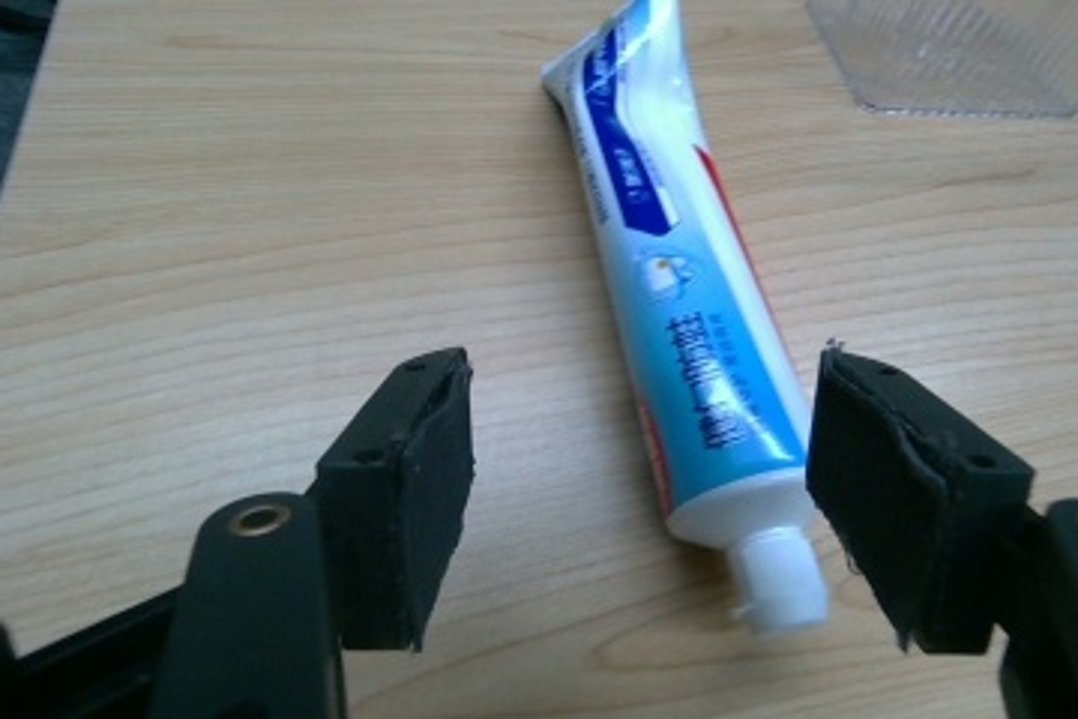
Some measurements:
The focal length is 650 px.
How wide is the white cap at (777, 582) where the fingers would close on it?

2 centimeters wide.

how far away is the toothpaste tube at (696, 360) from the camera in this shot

Somewhere near 14 centimeters.

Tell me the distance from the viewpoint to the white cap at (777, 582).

13 centimeters, roughly.

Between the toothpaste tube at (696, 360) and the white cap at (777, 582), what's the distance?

5 centimeters or so.

